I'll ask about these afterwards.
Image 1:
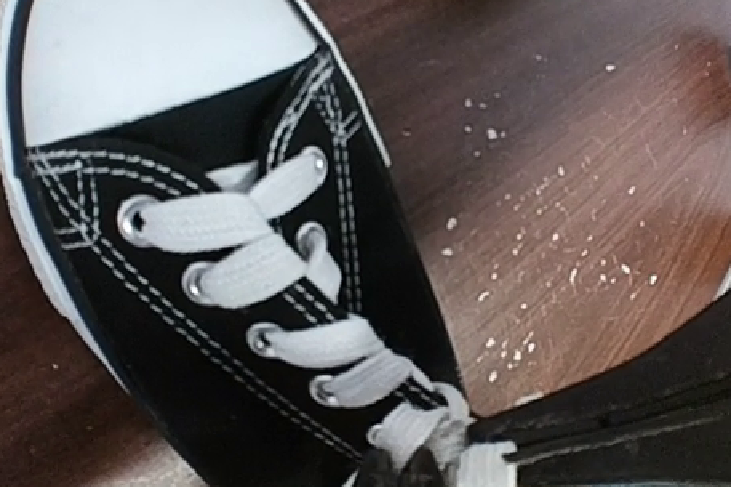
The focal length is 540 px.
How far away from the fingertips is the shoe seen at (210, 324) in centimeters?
4.7 cm.
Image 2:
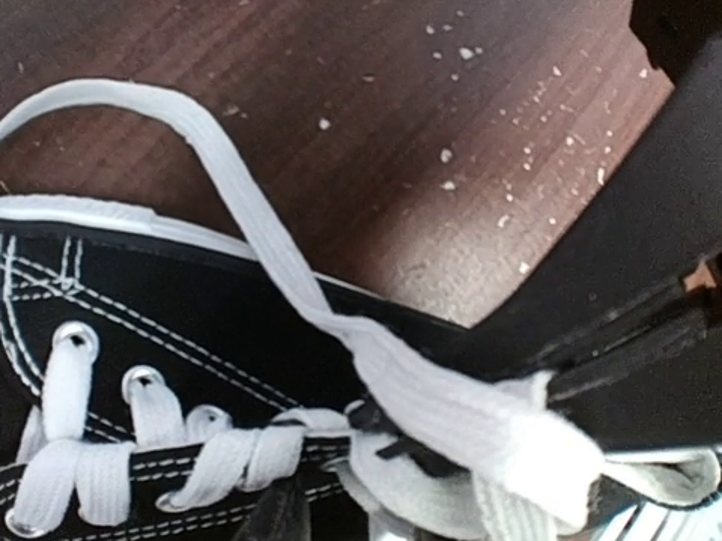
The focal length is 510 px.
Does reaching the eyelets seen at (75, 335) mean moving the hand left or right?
Left.
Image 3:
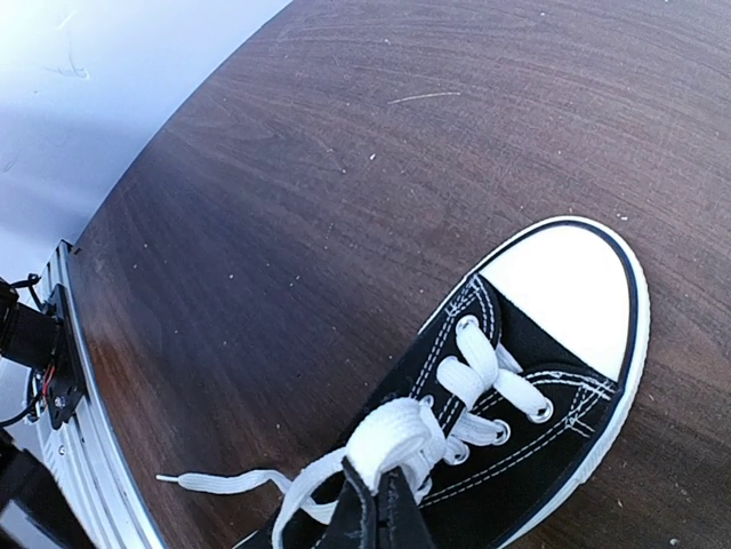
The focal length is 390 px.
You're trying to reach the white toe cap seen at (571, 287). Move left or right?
Right.
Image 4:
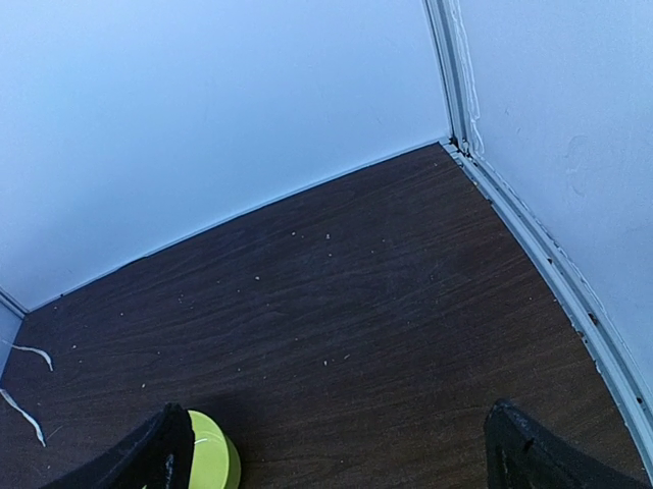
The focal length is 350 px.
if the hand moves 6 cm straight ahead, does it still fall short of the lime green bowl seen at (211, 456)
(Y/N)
Y.
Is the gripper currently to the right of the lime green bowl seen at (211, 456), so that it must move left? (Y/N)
Y.
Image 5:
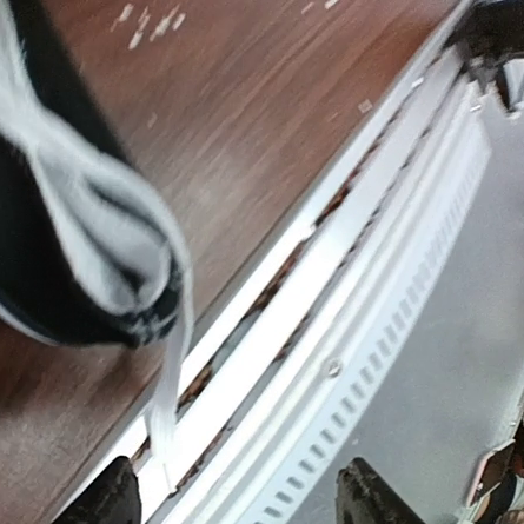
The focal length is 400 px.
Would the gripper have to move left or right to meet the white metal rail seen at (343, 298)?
Right.
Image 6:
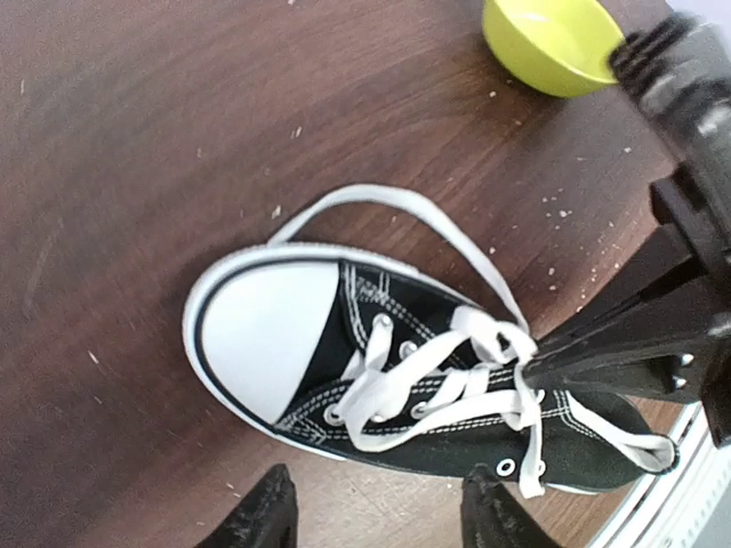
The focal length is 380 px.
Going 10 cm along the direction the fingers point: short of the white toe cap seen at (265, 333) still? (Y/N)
N.
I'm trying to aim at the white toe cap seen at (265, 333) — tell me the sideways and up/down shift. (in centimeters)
Left: 4.3 cm, then up: 1.3 cm.
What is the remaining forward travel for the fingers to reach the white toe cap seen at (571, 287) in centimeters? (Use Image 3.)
5.6 cm.
